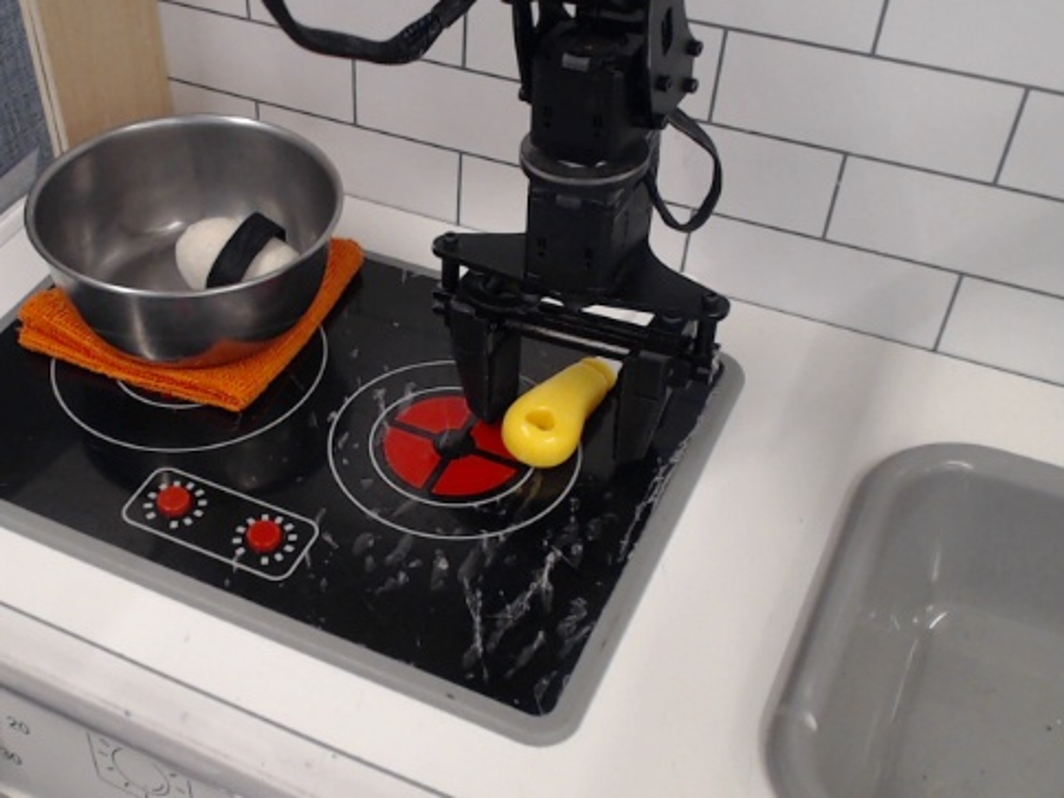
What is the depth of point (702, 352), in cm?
43.9
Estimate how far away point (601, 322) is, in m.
0.456
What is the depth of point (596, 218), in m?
0.419
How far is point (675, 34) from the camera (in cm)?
39.3
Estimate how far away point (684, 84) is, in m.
0.415
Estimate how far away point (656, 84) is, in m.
0.392
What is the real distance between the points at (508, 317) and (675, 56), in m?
0.107
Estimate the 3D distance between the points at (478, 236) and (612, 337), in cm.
6.0
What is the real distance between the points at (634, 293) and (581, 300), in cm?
1.7
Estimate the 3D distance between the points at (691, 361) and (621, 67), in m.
0.103
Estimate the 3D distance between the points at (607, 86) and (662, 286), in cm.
7.6
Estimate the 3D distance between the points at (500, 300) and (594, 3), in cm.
12.4
